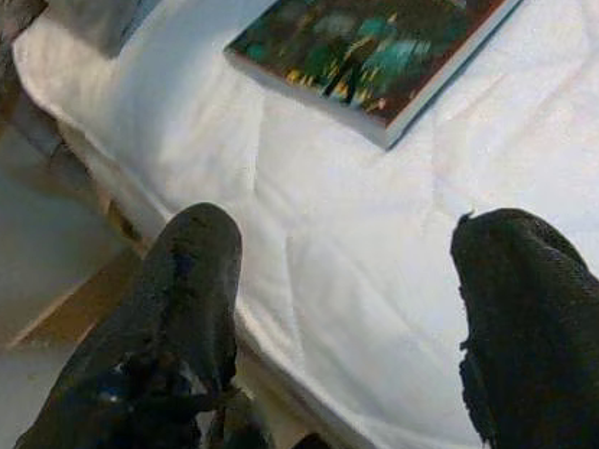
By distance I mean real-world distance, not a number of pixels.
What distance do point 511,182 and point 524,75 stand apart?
0.236ft

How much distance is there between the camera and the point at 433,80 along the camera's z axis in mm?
320

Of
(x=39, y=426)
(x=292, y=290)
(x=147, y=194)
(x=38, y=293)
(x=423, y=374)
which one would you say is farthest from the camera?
(x=38, y=293)

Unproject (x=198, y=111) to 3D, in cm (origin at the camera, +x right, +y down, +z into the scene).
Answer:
(-7.1, -7.9, 40.8)

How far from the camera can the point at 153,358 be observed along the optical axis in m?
0.065

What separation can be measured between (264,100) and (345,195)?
0.326 ft

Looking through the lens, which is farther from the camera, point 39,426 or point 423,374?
point 423,374

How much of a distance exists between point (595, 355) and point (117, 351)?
0.052 metres

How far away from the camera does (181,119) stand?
1.361ft

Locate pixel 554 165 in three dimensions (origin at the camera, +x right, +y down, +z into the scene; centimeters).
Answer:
(12.6, -2.9, 28.4)

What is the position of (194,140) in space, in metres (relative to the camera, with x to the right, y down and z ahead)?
(-0.073, -0.058, 0.402)

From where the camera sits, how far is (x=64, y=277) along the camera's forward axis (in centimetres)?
101.0

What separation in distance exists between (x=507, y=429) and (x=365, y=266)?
0.742 feet

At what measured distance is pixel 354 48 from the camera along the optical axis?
1.168ft

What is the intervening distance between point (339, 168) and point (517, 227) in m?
0.242

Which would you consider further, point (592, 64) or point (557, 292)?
point (592, 64)

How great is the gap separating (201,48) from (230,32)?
0.083 ft

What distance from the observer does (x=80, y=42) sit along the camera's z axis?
517 millimetres

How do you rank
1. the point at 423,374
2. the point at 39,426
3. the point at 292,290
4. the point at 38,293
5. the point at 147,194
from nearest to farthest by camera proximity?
the point at 39,426, the point at 423,374, the point at 292,290, the point at 147,194, the point at 38,293

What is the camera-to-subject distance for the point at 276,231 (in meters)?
0.343

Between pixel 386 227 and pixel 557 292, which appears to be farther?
pixel 386 227

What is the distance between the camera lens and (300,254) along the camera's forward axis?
0.330 metres

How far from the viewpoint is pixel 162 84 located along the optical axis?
1.439ft
